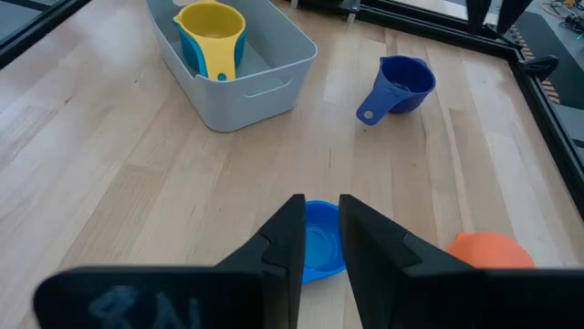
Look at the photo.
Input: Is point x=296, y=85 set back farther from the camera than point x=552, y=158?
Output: No.
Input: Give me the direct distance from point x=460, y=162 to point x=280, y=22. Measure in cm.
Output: Around 28.6 centimetres.
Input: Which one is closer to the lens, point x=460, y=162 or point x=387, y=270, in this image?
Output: Point x=387, y=270 is the nearer one.
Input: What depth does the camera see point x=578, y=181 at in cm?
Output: It's roughly 37.3 centimetres from the lens.
